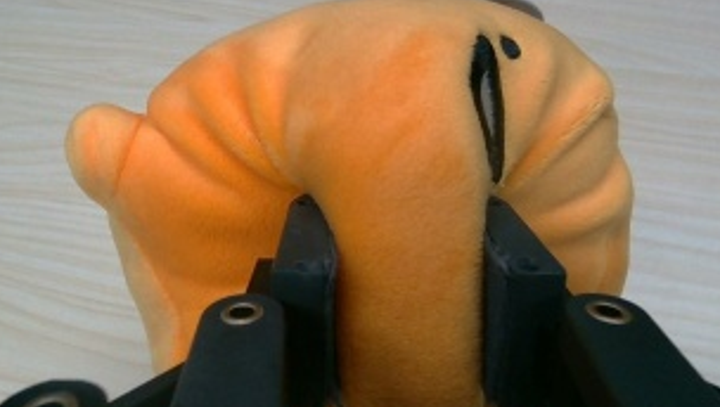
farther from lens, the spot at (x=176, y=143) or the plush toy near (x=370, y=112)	the spot at (x=176, y=143)
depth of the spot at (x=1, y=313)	9.8 inches
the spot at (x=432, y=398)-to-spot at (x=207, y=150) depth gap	0.8 inches
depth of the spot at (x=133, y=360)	9.1 inches
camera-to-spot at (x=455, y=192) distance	3.1 inches
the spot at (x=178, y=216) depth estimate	4.2 inches
